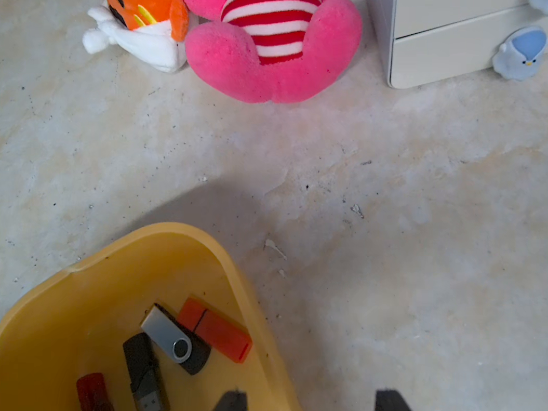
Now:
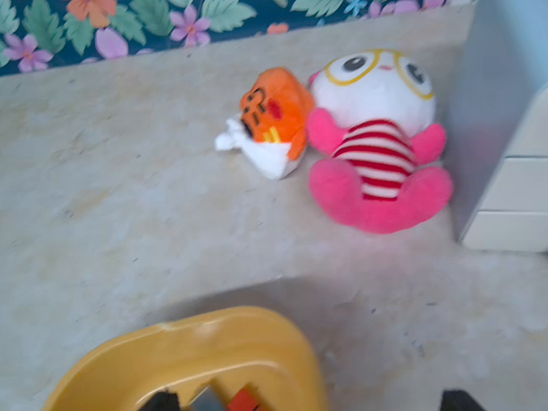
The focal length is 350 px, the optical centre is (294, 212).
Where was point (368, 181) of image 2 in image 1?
[263, 40]
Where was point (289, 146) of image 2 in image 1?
[168, 24]
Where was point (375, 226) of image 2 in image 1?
[291, 93]
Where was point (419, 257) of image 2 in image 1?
[349, 113]
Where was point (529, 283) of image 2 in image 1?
[469, 109]
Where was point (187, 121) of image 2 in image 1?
[66, 27]
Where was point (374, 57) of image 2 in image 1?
out of view
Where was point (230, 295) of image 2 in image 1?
[159, 212]
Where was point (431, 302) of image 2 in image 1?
[365, 159]
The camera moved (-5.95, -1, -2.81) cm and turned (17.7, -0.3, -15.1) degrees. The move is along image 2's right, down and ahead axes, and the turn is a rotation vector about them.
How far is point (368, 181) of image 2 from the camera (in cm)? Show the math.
In image 1: (263, 40)
Lens distortion: small, but non-square pixels can throw off triangulation
Estimated depth: about 28.0 cm
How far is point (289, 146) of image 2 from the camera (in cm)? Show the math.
In image 1: (168, 24)
Lens distortion: small, but non-square pixels can throw off triangulation
Estimated depth: about 32.1 cm
